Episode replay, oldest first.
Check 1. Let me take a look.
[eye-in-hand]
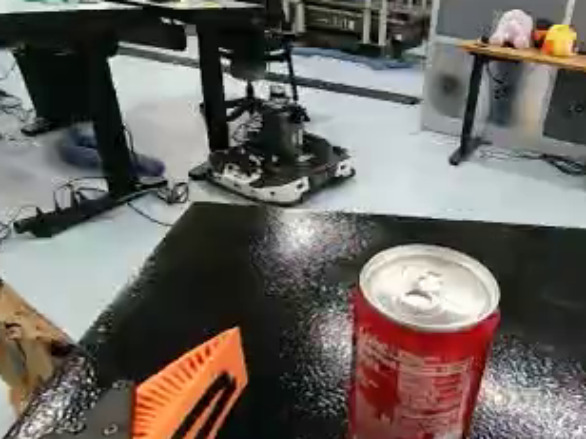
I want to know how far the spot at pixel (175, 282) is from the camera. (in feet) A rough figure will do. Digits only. 1
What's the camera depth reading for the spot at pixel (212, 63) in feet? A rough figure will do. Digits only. 7
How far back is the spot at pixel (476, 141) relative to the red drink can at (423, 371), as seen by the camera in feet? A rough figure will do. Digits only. 9
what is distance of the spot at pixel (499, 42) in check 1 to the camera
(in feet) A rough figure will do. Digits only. 8
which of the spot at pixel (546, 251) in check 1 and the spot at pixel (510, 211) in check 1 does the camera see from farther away spot at pixel (510, 211) in check 1
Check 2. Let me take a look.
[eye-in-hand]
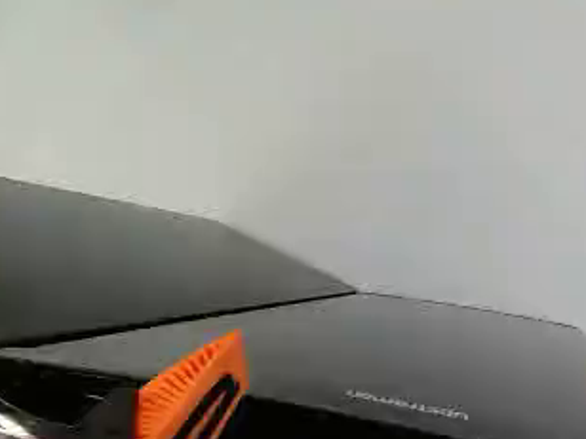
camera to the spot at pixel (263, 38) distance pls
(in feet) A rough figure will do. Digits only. 4
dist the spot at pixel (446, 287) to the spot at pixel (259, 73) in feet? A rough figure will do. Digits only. 2
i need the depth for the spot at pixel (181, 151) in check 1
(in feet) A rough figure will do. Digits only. 9
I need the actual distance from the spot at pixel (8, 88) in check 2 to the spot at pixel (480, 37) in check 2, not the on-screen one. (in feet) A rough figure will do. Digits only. 4
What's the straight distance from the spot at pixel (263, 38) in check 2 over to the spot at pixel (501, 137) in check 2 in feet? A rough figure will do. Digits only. 2
